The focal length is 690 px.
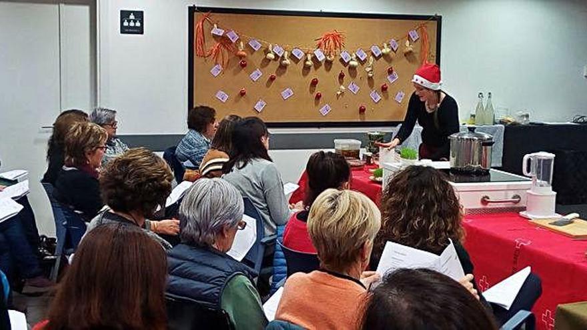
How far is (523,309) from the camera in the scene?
2391 millimetres

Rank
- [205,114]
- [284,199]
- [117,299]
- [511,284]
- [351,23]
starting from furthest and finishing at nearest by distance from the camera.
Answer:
[351,23], [205,114], [284,199], [511,284], [117,299]

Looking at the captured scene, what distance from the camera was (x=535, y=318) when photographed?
2559 mm

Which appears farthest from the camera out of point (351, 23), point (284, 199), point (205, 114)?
point (351, 23)

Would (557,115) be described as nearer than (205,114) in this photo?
No

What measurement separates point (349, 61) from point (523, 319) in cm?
429

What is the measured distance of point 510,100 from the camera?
666cm

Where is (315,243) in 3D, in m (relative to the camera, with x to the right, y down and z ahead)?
(0.06, 0.23, 2.01)

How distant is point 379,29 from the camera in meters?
6.18

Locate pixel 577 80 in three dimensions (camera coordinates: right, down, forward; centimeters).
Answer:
(282, -84, 691)

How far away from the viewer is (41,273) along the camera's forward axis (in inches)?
165

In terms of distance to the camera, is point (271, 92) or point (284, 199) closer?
point (284, 199)

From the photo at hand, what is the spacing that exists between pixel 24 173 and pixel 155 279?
132 inches

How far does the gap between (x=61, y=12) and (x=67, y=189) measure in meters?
2.53

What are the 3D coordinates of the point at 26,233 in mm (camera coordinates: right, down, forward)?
(-1574, 405, 4094)

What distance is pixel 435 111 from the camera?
480 centimetres

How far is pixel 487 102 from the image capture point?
651 centimetres

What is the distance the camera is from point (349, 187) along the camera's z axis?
375 cm

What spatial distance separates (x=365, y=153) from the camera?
522cm

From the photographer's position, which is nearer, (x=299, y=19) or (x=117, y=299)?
(x=117, y=299)

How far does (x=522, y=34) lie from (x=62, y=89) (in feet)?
14.0

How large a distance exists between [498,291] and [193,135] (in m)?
3.12

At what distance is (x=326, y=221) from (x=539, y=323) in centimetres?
120
